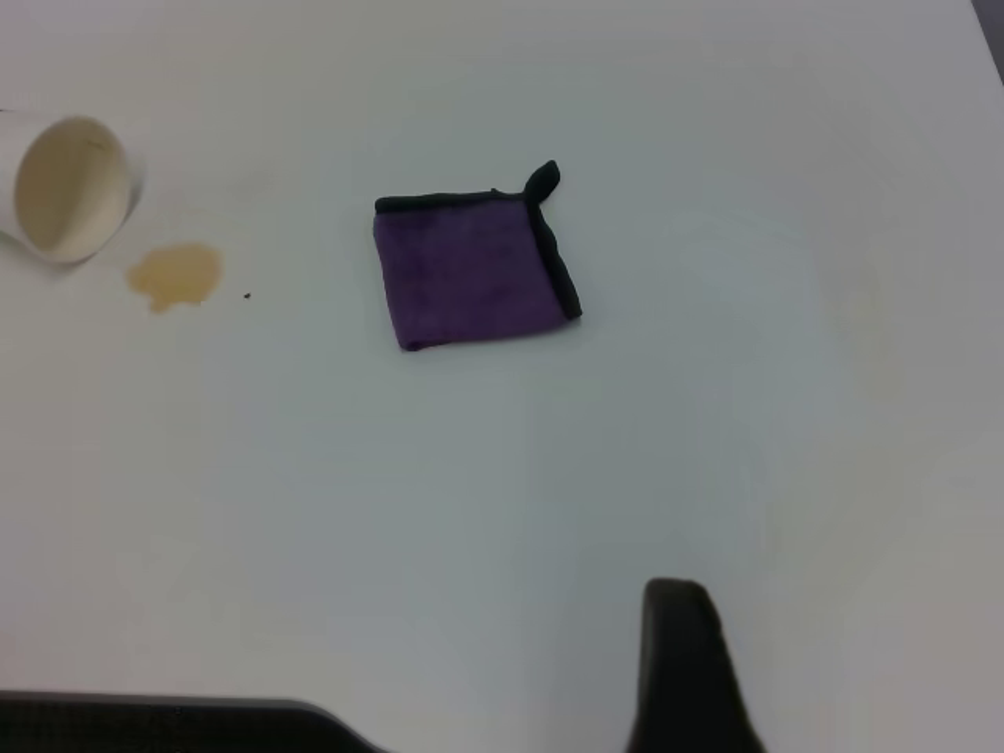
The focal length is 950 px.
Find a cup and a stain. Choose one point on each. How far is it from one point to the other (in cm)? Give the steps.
Cup: pixel (65, 165), depth ≈ 58.5 cm
Stain: pixel (182, 273), depth ≈ 59.5 cm
Gap in the image plane ≈ 9.3 cm
Depth gap = 59.5 - 58.5 = 1.0 cm
Distance = sqrt(gap in the image plane^2 + depth gap^2) = sqrt(9.3^2 + 1.0^2) = 9.4 cm
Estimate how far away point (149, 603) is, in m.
0.48
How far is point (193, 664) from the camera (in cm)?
46.8
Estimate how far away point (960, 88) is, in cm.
68.7
